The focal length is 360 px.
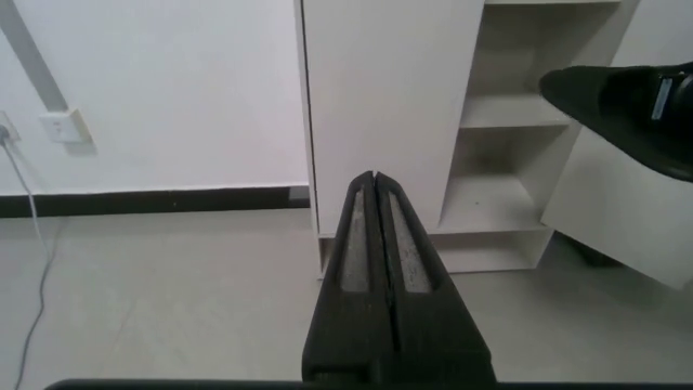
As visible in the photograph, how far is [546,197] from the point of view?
64.3cm

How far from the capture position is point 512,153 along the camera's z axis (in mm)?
762

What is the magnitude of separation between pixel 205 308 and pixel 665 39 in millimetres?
808

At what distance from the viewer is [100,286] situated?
0.70m

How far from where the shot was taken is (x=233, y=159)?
2.559ft

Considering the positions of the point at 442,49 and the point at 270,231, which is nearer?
the point at 442,49

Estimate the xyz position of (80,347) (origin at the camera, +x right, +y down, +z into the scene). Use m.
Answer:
(-0.456, 0.256, 0.609)

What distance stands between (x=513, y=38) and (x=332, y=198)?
0.45 metres

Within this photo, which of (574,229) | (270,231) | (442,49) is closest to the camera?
(442,49)

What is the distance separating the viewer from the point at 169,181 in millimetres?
801

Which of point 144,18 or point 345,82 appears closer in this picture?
point 345,82

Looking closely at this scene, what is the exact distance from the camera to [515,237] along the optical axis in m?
0.75

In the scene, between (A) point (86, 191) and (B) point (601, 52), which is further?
(A) point (86, 191)

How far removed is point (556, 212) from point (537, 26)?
0.34m

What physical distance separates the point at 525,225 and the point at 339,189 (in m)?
0.36

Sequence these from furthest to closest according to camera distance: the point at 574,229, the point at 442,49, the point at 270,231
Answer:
the point at 270,231
the point at 574,229
the point at 442,49

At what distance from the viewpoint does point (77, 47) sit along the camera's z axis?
25.04 inches

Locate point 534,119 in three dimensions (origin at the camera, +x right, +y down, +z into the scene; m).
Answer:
(0.316, -0.133, 0.585)

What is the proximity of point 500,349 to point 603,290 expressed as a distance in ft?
0.91

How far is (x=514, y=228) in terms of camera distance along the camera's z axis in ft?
2.13

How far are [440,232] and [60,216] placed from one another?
33.83 inches

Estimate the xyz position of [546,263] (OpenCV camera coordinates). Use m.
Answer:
(0.428, 0.136, 0.744)

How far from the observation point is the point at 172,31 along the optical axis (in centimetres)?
63.1
